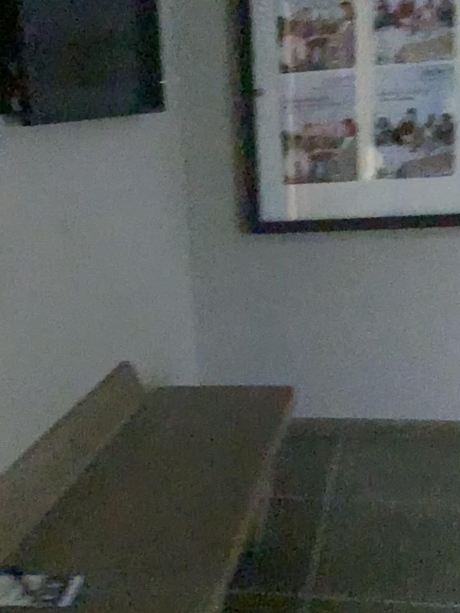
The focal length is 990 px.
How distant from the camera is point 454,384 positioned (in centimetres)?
406

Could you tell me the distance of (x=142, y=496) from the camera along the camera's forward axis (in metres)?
2.48

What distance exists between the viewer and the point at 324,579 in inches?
117

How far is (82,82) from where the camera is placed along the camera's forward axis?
2.77m

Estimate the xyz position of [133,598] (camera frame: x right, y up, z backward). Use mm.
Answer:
(-193, -584, -1970)

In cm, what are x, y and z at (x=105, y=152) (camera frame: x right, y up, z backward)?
(-41, 51, -324)

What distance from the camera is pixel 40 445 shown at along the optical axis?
2.63 meters

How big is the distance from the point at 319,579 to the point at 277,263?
1491 millimetres

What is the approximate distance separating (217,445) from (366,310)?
4.60 ft

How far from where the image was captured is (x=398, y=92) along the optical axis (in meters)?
3.83

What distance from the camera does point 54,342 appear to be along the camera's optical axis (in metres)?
2.79

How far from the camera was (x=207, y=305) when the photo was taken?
4.16 meters

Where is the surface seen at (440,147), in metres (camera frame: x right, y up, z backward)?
(0.81, 0.61, -3.85)

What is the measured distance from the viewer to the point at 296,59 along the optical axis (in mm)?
3885
